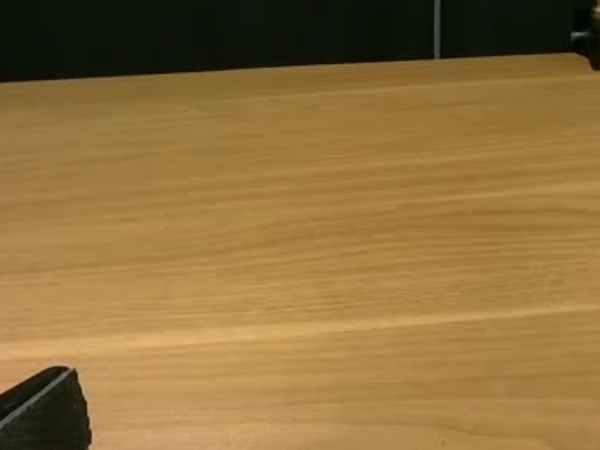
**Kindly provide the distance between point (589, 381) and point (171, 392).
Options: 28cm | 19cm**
19cm

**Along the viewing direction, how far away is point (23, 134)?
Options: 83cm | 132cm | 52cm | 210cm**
52cm

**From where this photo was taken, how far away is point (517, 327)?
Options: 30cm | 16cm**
30cm

